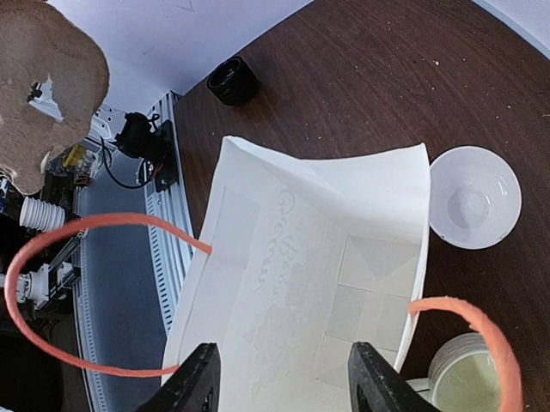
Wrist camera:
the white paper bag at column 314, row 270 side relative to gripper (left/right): right
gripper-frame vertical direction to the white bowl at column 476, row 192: down
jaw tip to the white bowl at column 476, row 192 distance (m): 0.329
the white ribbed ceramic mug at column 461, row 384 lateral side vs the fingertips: right
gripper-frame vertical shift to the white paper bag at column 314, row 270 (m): down: 0.099
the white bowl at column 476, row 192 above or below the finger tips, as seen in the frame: above
